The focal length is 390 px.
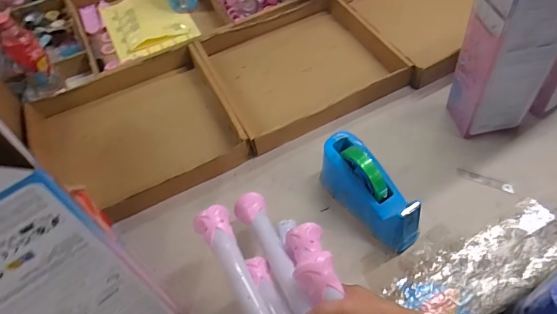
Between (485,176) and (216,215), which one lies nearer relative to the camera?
(216,215)

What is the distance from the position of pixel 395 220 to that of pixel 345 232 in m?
0.114

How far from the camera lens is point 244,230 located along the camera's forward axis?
69.8 centimetres

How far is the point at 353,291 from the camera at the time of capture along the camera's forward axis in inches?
18.30

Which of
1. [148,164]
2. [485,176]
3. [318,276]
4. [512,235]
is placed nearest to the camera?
[318,276]

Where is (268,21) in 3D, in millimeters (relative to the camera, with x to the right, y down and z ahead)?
(-23, -340, 983)

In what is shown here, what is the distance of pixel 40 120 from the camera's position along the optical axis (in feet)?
2.848

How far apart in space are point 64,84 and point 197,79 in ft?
1.021

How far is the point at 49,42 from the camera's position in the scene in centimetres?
107.7

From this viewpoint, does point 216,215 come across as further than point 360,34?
No

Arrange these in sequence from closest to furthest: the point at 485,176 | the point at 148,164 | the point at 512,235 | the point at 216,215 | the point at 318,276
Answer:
the point at 318,276
the point at 216,215
the point at 512,235
the point at 485,176
the point at 148,164

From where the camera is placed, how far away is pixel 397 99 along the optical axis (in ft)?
2.780

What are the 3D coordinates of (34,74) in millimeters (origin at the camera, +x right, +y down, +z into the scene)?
(-525, -179, 877)

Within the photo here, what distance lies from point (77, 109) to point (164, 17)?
361 mm

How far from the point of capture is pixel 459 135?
30.05 inches

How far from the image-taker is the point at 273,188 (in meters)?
0.749

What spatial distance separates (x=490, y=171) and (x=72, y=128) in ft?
2.772

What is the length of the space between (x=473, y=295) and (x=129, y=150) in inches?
27.23

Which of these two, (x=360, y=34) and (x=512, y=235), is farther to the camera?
(x=360, y=34)

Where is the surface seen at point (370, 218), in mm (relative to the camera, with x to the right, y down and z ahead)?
(151, 100, 641)

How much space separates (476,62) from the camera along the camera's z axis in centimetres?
65.4

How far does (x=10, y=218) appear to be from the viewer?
0.982 ft

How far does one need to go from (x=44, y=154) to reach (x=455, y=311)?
817 mm
